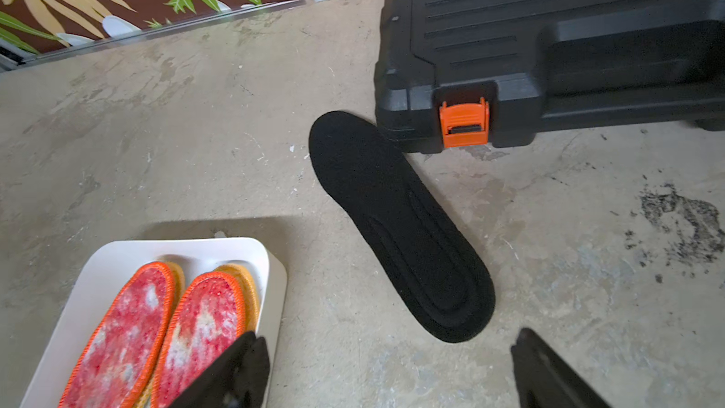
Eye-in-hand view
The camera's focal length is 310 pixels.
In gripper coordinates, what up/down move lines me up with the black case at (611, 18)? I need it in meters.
It's 0.082 m up in the gripper's frame.
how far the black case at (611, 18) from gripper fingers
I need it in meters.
It's 0.249 m.
